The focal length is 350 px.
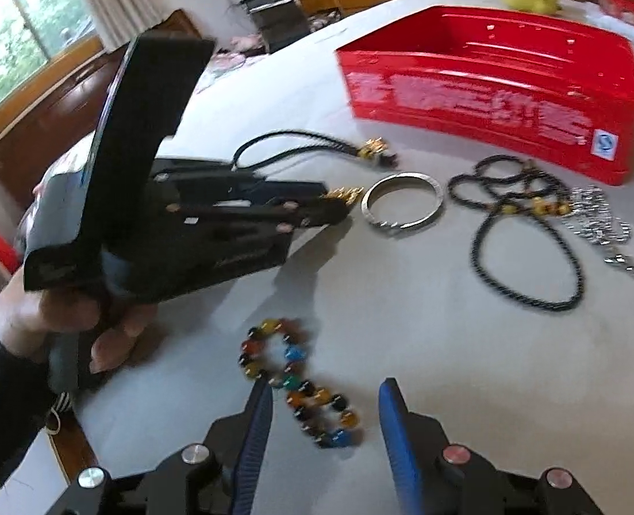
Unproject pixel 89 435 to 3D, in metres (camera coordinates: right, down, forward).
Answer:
(-0.151, 0.110, 0.173)

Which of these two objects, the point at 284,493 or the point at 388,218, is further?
the point at 388,218

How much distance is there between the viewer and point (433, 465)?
0.068m

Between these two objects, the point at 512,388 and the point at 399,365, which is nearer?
the point at 512,388

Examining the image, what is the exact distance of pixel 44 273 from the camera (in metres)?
0.108

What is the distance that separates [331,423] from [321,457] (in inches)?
0.63

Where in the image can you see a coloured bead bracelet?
[317,397]

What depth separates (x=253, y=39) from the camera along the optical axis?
7.914 ft

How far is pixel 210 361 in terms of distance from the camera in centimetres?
18.0

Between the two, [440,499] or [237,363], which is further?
[237,363]

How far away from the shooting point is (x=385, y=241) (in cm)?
19.8

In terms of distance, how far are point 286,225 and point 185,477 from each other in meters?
0.138

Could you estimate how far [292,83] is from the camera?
436 millimetres

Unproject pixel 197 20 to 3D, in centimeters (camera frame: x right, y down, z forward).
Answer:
(-96.3, -195.9, 228.5)

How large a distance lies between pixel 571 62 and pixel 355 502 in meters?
0.466

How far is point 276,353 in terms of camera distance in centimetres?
16.9

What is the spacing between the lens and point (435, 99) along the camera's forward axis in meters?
0.241

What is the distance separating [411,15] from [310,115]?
18.0 centimetres
